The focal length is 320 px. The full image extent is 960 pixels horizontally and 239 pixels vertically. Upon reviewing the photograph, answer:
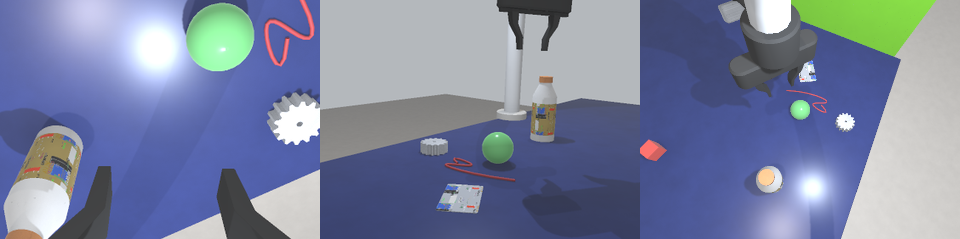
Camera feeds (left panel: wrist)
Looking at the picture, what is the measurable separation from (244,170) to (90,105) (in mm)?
203

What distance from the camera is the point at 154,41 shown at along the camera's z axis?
30.3 cm

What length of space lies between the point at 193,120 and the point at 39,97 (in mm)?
167

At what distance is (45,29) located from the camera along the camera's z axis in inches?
11.43

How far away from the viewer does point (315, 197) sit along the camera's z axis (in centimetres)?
149.6

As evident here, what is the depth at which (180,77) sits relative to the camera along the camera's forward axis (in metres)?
0.324

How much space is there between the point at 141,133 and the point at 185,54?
10.2 centimetres

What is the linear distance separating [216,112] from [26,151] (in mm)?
222

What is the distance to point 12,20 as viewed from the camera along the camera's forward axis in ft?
0.931

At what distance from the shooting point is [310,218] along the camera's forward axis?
1567 millimetres

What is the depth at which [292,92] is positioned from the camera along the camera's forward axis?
342 millimetres

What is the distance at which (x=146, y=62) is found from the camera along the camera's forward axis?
12.34 inches

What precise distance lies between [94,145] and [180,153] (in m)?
0.102

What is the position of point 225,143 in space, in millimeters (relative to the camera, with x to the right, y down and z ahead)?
(76, 28, 371)

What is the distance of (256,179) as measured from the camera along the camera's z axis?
15.91 inches

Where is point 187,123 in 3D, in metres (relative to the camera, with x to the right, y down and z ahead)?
(0.031, 0.004, 0.354)

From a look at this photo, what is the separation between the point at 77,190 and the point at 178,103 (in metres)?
0.172

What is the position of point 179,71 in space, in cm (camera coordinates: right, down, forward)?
(2.0, -4.8, 32.1)
